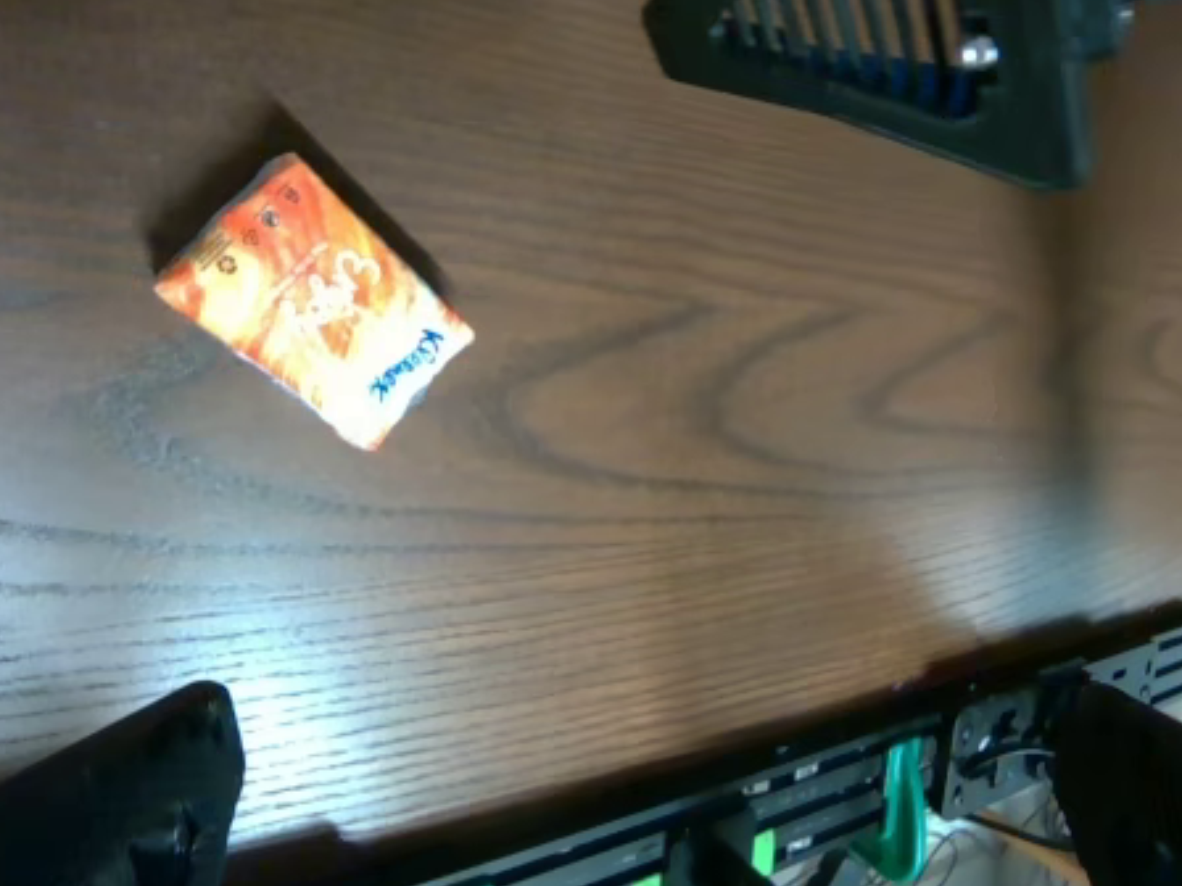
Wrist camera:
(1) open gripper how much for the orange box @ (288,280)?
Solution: The orange box @ (288,280) is approximately 4.8 centimetres in width.
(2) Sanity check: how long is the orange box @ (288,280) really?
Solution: From one end to the other, the orange box @ (288,280) is roughly 7.3 centimetres.
